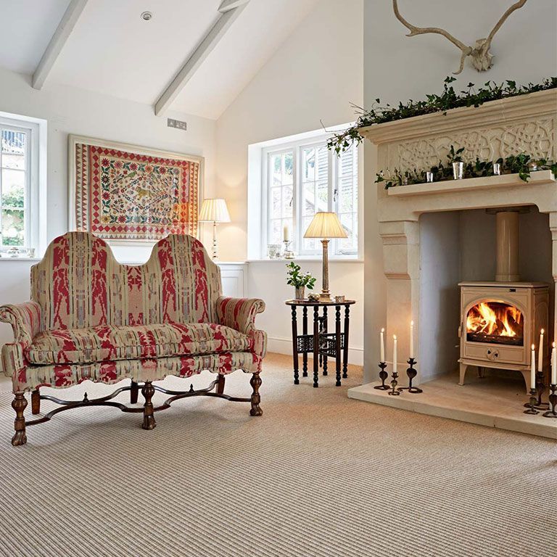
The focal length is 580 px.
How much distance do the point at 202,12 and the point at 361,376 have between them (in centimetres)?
340

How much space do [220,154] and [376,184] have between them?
107 inches

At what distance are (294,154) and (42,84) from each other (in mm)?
2435

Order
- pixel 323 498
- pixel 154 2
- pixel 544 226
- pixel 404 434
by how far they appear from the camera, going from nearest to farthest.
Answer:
pixel 323 498 → pixel 404 434 → pixel 544 226 → pixel 154 2

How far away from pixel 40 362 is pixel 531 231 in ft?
10.4

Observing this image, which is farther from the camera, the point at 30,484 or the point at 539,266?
the point at 539,266

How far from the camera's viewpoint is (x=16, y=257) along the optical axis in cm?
489

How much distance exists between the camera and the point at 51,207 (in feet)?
17.1

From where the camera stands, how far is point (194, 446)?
9.27 ft

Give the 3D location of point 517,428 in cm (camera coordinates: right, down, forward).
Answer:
(125, 79, 303)

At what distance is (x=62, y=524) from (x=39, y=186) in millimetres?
3968

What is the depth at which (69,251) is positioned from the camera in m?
3.52

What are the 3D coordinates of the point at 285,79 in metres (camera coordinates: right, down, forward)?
(0.07, -1.97, 5.73)

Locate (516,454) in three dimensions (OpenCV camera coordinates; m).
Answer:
(1.11, 0.82, 2.69)

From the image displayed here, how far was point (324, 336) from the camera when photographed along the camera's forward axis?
4488mm

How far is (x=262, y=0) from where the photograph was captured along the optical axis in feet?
16.9

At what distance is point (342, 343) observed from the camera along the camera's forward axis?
4.95 meters

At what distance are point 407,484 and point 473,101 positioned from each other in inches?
85.5

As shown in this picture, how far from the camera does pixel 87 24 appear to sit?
4.78 m

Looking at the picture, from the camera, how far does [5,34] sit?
4.63 metres

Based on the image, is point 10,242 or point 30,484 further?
point 10,242

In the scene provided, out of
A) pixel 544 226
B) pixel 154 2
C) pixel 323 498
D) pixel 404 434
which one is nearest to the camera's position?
pixel 323 498

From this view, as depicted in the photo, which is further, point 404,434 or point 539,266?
point 539,266
